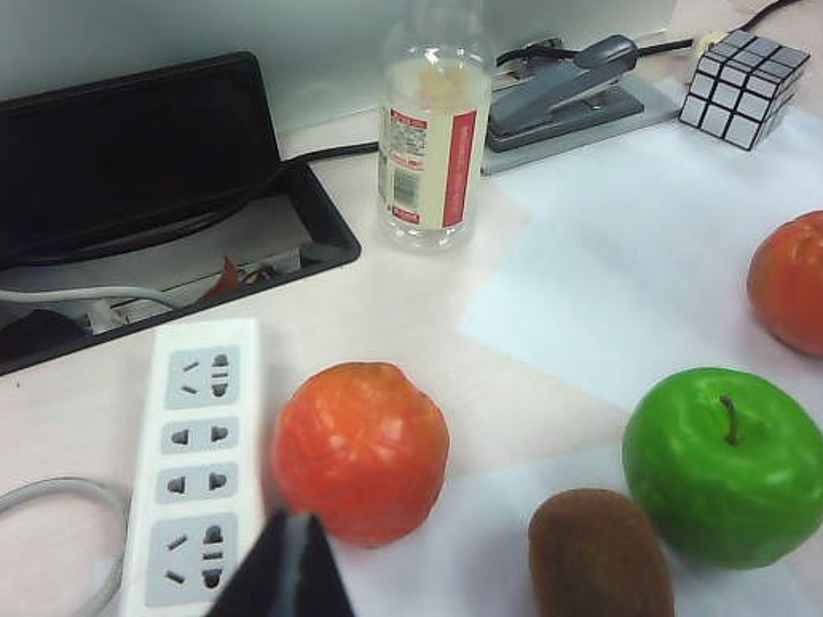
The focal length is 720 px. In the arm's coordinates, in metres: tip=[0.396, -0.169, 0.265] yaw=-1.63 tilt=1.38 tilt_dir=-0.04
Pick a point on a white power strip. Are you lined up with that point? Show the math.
White power strip: pixel (195, 461)
Going straight down, the gripper lands: below the picture
Error right in the picture: about -0.078 m
Error up in the picture: about 0.131 m
Picture right, in the arm's axes = (cos(yaw), sin(yaw)) = (cos(-1.63), sin(-1.63)) = (-0.059, -0.998)
Picture up, in the arm's axes = (-sin(yaw), cos(yaw)) = (0.998, -0.059)
Move = error right * picture right + error up * picture up = -0.078 * (-0.059, -0.998) + 0.131 * (0.998, -0.059) = (0.135, 0.070) m
New position = tip + move = (0.396, -0.169) + (0.135, 0.070) = (0.531, -0.099) m
Distance to move = sqrt(0.135^2 + 0.070^2) = 0.152 m
Lined up (within 0.02 m)? 0.152 >= 0.02, so no
